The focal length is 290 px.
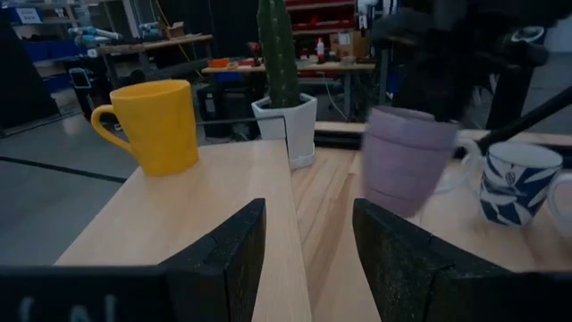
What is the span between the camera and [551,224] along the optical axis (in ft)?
1.392

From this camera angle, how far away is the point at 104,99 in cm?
357.6

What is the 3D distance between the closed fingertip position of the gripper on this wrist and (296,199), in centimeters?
43.7

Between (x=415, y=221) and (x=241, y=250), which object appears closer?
(x=241, y=250)

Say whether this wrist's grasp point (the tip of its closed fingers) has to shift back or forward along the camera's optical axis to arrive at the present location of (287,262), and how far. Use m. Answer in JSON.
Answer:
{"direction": "forward", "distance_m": 0.103}

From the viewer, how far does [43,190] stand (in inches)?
85.65

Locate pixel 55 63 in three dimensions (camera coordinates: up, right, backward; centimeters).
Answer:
(133.3, -309.9, -382.1)

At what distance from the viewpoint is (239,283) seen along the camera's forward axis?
0.068 m

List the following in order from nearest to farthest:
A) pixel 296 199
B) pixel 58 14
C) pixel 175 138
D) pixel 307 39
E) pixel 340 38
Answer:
pixel 175 138 → pixel 296 199 → pixel 340 38 → pixel 307 39 → pixel 58 14

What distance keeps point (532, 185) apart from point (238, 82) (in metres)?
2.978

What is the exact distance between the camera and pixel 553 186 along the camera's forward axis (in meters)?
0.369

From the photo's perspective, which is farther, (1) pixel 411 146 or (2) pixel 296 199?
(2) pixel 296 199

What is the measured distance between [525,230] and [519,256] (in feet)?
0.202

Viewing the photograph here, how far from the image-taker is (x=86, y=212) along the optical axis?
73.50 inches

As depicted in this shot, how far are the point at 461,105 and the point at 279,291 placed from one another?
25.3 cm

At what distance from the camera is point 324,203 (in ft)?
1.711

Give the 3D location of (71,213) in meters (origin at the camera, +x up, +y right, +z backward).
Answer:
(-0.323, -1.415, -1.869)

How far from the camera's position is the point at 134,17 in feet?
13.205

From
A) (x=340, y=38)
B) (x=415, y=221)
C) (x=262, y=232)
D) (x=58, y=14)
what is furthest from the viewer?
(x=58, y=14)

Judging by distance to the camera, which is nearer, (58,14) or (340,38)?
(340,38)

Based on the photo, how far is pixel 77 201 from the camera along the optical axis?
6.557ft

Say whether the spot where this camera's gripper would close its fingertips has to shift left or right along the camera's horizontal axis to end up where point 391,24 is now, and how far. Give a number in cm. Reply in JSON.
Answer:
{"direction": "right", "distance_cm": 8.4}

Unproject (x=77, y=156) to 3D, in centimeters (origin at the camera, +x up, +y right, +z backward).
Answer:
(7.3, -198.4, -269.8)

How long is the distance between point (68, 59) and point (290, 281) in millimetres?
4799

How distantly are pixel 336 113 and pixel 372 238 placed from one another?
3.326 m

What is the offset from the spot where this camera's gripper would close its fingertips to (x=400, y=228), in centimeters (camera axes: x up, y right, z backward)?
(0.1, 2.1, 3.0)

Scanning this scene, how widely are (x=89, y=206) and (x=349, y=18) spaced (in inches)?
126.19
